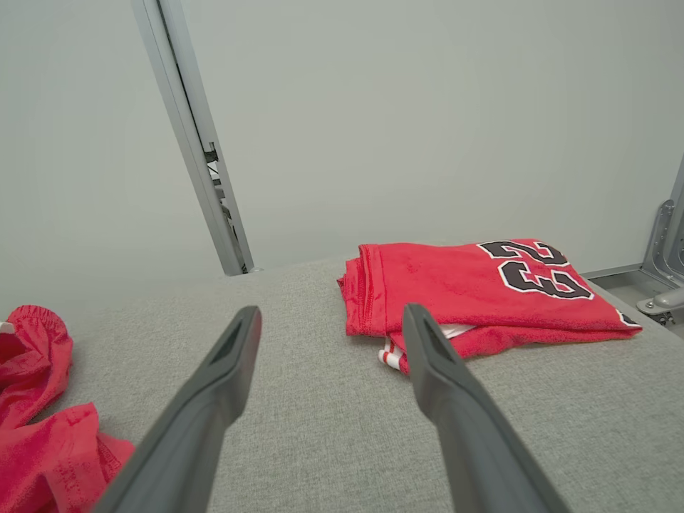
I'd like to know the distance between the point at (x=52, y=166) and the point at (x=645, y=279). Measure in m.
Approximately 1.348 m
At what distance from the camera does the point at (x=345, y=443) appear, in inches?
Approximately 8.1 in
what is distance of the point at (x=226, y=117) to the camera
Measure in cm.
Approximately 64.3 cm
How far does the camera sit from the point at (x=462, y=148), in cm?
Approximately 73.3 cm
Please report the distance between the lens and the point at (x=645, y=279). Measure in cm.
Approximately 91.0 cm
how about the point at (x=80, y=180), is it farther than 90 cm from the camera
Nope
